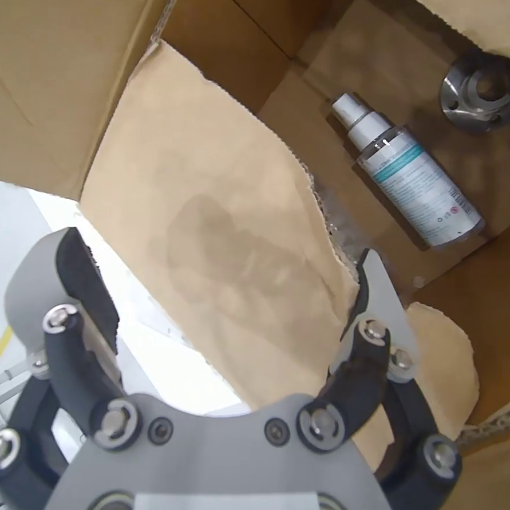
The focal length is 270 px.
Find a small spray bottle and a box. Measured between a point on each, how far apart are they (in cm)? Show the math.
Small spray bottle: at (428, 198), depth ~ 19.0 cm
Box: at (3, 58), depth ~ 11.6 cm
Offset in the image plane ~ 25.2 cm
Depth offset = 19.0 - 11.6 = 7.4 cm
Straight-line distance = sqrt(offset in the image plane**2 + depth offset**2) = sqrt(25.2**2 + 7.4**2) = 26.3 cm
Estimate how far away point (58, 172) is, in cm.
16.8
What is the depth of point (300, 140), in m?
0.256
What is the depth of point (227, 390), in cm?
37.5
